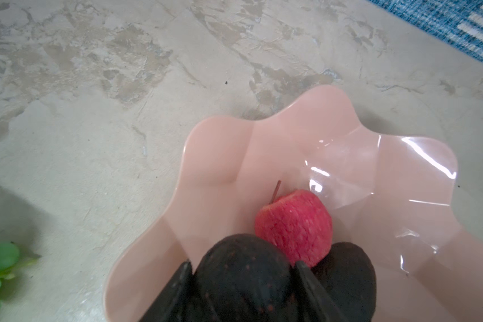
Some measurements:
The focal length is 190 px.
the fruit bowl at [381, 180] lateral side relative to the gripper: Right.
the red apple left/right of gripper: Right.
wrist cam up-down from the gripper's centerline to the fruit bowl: 0.4 centimetres up.
